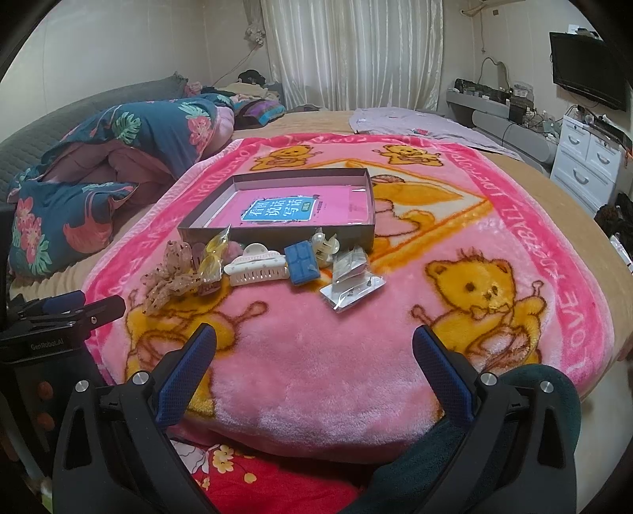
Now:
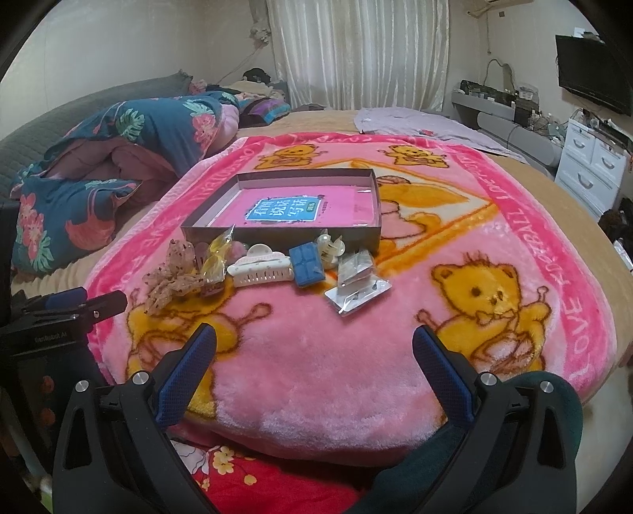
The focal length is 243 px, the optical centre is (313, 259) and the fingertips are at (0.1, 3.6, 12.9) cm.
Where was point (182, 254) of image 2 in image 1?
[179, 255]
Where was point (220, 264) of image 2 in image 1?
[217, 263]
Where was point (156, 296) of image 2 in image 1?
[154, 297]
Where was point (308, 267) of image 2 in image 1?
[303, 265]
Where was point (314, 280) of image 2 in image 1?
[309, 278]
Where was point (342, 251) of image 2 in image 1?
[336, 249]
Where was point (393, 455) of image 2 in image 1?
[391, 451]
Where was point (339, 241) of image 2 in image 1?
[333, 240]
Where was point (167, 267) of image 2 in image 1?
[164, 268]
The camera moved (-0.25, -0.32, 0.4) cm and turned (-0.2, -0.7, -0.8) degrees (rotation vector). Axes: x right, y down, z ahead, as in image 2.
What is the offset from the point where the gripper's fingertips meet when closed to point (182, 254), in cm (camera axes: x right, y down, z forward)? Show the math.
In image 1: (179, 255)
Lens distortion: too large to triangulate
Depth by eye ≈ 27.2 cm
Right of the camera ≈ -16.4 cm
Down from the camera ≈ -0.6 cm
From the fingertips = (right, down, depth) − fingertips = (-16.4, -0.6, 27.2) − (0.1, 3.6, 12.9) = (-16.5, -4.2, 14.3) cm
Between the fingers? no
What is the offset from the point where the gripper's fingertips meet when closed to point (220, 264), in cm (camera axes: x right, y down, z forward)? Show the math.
In image 1: (217, 263)
Lens distortion: small
Corrected for the turn = (217, 263) rotated by (0.2, 0.7, 0.8) degrees = (220, 261)
Disparity in y = 261 − 264 = -3 px, too small to triangulate
Depth by eye ≈ 27.3 cm
Right of the camera ≈ -11.0 cm
Down from the camera ≈ 0.5 cm
From the fingertips = (right, down, depth) − fingertips = (-11.0, 0.5, 27.3) − (0.1, 3.6, 12.9) = (-11.1, -3.1, 14.4) cm
Between the fingers? no
